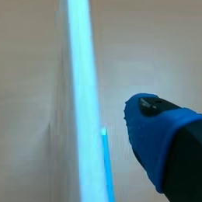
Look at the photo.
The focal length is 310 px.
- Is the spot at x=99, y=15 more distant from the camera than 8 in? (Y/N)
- Y
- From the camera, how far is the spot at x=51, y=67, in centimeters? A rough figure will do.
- 26 cm
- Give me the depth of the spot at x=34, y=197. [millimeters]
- 209 mm
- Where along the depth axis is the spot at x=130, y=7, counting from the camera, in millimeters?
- 300 mm
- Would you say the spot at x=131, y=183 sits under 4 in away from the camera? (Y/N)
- N
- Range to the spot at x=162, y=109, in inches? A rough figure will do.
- 4 in
